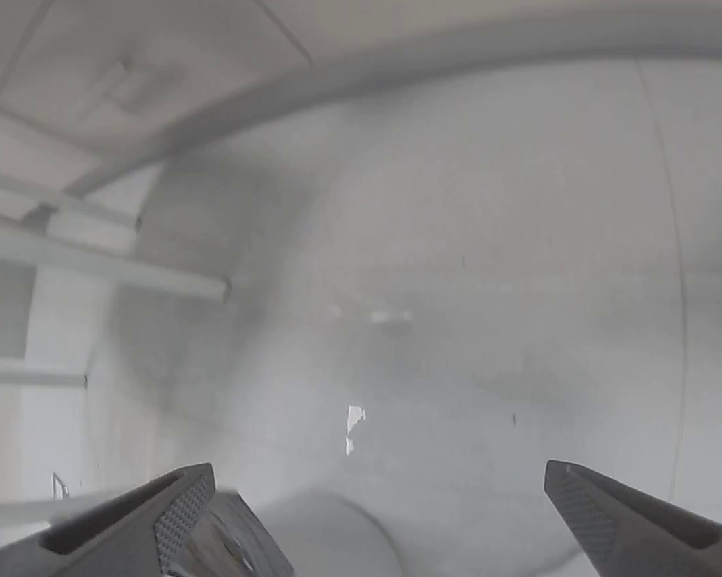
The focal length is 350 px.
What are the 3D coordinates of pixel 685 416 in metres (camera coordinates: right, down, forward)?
(0.263, 0.103, 0.207)

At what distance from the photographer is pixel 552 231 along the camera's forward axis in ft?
0.95

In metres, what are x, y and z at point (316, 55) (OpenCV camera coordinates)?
(-0.046, -0.234, 0.313)

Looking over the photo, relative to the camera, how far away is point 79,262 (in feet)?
0.95

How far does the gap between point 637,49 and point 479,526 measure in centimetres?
51.6

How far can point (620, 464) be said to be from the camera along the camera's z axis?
22.4cm

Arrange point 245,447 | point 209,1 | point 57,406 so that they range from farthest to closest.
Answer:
point 57,406, point 245,447, point 209,1

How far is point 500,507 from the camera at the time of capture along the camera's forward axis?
0.855 feet

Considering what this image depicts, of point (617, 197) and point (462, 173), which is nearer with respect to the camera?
point (617, 197)

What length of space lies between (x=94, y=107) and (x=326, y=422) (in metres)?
0.51

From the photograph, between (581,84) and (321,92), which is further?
(321,92)

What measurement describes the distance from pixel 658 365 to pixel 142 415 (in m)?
0.69

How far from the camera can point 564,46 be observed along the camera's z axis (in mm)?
303

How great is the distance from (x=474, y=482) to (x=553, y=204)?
0.863 ft

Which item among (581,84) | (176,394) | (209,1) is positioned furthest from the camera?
(176,394)

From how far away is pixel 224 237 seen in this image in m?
0.49

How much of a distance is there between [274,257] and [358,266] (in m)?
0.12

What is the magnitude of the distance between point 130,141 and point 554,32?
0.59 meters

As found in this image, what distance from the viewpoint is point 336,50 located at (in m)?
0.31

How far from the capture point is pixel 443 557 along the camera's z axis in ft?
0.89

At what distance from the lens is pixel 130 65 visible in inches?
12.26

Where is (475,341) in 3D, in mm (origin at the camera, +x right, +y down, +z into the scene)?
(103, 47, 303)

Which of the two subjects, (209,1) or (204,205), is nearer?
(209,1)
